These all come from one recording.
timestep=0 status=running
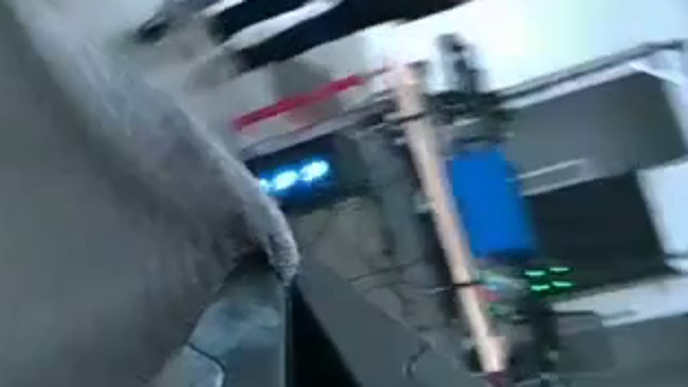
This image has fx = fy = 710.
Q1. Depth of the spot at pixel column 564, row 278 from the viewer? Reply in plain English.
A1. I'd estimate 3.56 m.

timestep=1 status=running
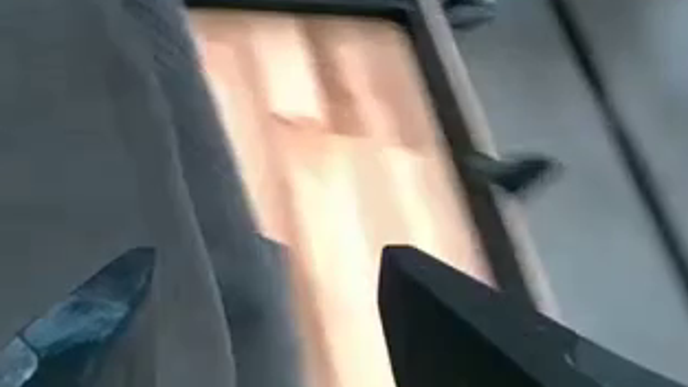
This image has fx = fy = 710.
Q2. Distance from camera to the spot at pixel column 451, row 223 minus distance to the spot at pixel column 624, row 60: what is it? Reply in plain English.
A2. I'd say -1.53 m.

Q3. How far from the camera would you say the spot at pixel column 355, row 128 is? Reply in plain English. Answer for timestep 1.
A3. It's 0.57 m away.

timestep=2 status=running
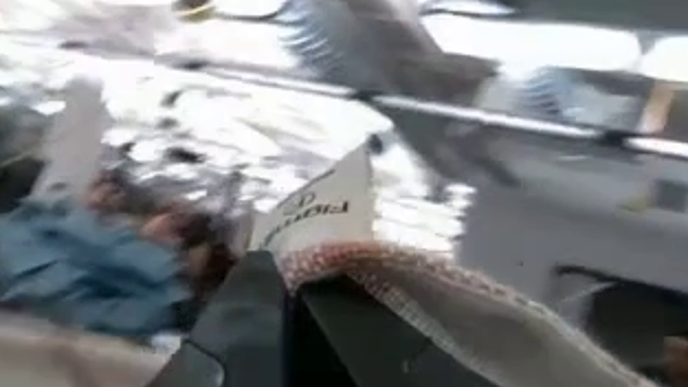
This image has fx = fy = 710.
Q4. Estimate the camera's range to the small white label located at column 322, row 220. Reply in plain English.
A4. Looks like 0.11 m.

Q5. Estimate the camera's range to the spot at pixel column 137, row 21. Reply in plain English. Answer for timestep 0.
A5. Close to 2.58 m.

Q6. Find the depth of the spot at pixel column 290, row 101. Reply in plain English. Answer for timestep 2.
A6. It's roughly 5.00 m from the lens.

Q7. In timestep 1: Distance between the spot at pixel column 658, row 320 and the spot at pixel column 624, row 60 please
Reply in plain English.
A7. The distance is about 0.76 m.

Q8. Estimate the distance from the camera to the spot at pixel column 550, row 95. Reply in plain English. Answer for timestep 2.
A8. It's about 4.08 m away.

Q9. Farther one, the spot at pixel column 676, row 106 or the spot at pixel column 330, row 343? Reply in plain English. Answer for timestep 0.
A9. The spot at pixel column 676, row 106 is further away.

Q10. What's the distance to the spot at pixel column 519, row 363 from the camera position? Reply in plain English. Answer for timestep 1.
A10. The depth is 0.08 m.

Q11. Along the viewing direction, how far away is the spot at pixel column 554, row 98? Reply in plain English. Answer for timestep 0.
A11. Estimated at 3.86 m.

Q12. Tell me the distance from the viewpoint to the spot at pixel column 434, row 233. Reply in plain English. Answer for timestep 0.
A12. The camera is 3.36 m from the spot at pixel column 434, row 233.

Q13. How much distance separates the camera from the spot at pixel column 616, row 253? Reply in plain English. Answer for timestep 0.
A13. 3.64 m or so.

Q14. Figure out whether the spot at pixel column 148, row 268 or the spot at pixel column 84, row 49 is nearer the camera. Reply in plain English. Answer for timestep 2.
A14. The nearer one is the spot at pixel column 148, row 268.

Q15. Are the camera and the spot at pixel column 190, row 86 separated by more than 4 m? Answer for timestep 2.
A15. Yes.

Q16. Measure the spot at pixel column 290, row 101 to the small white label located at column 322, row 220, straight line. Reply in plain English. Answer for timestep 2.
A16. Just about 4.95 m.

